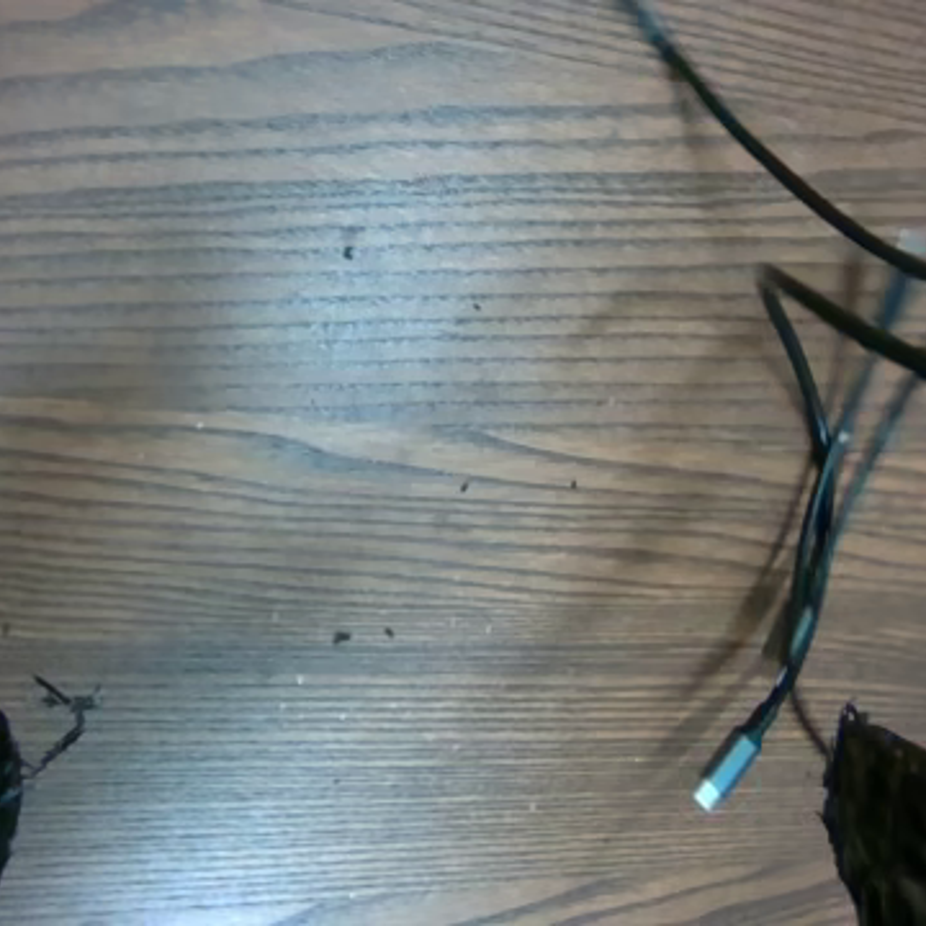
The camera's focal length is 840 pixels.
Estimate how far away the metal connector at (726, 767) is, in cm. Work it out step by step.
Real span ~ 3.2 cm
Edges: (700, 803), (751, 735)
Span in the image = sqrt((751 - 700)**2 + (803 - 735)**2) = 85 px
Depth = focal length * real span / span in the image = 840 * 3.2 / 85 = 31.6 cm
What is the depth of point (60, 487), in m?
0.245
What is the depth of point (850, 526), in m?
0.317
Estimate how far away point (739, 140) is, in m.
0.286
